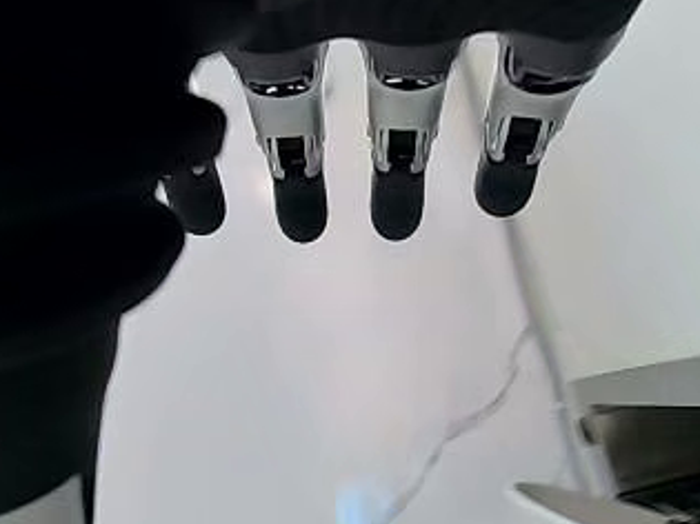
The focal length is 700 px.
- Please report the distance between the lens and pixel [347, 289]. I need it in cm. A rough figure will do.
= 77
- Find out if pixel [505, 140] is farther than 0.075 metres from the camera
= yep
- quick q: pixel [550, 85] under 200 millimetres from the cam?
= yep
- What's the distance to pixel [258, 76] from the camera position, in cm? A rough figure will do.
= 13
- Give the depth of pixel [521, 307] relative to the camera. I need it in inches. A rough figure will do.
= 29
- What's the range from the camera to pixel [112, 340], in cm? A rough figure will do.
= 7
